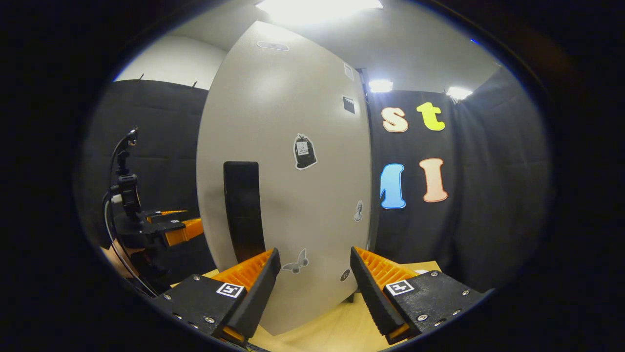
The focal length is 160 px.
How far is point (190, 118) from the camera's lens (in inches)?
35.70

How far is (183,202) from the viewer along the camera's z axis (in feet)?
2.736

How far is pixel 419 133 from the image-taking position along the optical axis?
0.827 metres

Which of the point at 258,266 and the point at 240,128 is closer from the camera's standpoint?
the point at 258,266

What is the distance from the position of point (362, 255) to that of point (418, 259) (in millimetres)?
971

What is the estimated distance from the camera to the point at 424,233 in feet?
2.343

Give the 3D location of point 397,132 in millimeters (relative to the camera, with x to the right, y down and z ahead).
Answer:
(552, -352, 886)

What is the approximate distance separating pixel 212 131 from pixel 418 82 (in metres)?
1.420

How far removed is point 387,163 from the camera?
0.873 m

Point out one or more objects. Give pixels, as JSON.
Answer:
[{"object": "black handle", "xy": [241, 209]}]

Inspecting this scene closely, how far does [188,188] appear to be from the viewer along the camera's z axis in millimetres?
872

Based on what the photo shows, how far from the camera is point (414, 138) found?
0.835 metres

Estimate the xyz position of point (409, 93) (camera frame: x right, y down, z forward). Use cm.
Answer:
(75.9, -77.7, 88.4)

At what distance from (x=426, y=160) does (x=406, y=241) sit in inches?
22.58

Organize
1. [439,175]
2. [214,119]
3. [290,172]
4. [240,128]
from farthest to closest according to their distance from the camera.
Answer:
[439,175] → [290,172] → [240,128] → [214,119]

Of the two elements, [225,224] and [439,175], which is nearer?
[225,224]

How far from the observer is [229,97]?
5.13 inches

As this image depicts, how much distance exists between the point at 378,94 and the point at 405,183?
2.628ft
